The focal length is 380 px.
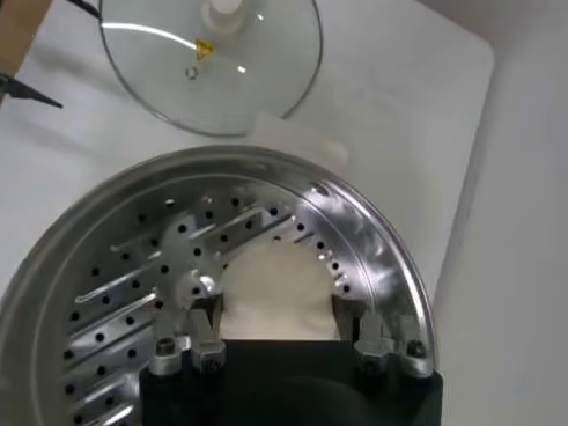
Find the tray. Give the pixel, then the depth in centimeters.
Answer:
(134, 303), 29.0 centimeters

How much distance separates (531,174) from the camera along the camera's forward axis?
1.678ft

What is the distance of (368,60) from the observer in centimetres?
55.8

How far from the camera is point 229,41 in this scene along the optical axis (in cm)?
48.6

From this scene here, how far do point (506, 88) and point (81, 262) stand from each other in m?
0.649

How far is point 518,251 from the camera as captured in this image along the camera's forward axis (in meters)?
0.484

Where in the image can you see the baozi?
[275,287]

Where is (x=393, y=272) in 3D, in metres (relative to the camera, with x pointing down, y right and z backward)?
(0.046, 0.085, -0.299)

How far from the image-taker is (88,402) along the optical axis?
0.897 ft

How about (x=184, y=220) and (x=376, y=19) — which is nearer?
(x=184, y=220)

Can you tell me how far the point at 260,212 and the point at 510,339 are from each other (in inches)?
13.55

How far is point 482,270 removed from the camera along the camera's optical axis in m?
0.523

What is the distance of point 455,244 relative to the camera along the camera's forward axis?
0.576m

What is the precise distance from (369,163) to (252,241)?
27.9 centimetres

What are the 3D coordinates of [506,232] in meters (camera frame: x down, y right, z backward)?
(0.025, 0.290, -0.513)

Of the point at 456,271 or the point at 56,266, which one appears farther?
the point at 456,271

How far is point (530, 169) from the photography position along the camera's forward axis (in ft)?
1.686

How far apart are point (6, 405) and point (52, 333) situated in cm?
5.5

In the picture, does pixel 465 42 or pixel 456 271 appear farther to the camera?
pixel 465 42
